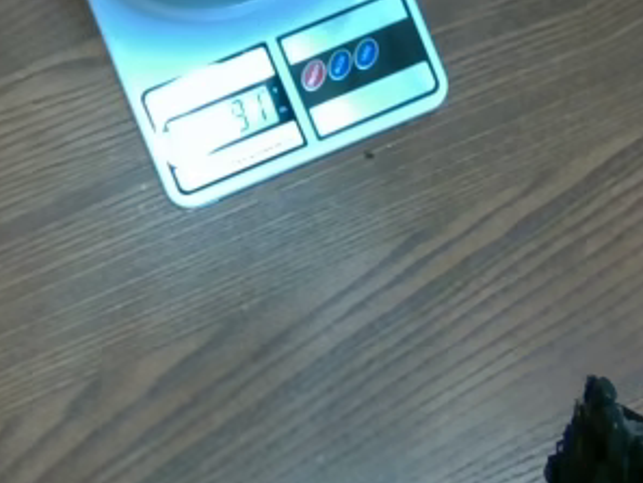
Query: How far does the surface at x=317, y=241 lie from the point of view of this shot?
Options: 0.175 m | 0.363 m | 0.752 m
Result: 0.363 m
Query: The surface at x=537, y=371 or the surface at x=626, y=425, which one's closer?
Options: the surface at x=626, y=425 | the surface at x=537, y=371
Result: the surface at x=626, y=425
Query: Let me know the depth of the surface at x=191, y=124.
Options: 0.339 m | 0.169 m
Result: 0.339 m
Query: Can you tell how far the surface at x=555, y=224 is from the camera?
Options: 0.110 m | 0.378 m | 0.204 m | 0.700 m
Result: 0.378 m
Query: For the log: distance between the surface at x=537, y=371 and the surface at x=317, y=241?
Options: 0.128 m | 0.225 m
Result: 0.128 m
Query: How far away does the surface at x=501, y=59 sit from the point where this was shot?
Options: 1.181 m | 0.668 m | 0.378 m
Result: 0.378 m
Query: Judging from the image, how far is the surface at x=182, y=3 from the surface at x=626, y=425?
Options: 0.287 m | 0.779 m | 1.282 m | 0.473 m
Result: 0.287 m
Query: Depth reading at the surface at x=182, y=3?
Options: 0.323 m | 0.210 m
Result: 0.323 m
